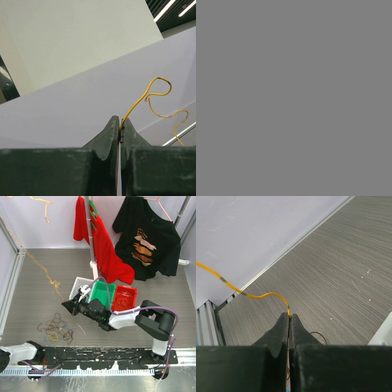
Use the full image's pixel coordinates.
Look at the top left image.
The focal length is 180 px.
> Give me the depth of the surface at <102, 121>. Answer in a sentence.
The camera is separated from the surface at <102, 121> by 780 mm.
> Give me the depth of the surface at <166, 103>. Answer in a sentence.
The camera is separated from the surface at <166, 103> by 833 mm.
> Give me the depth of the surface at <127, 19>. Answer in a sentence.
The camera is separated from the surface at <127, 19> by 981 mm.
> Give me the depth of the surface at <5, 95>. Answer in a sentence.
The camera is separated from the surface at <5, 95> by 837 mm.
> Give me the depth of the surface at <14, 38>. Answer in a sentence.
The camera is separated from the surface at <14, 38> by 864 mm.
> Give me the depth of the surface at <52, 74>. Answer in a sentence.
The camera is separated from the surface at <52, 74> by 873 mm.
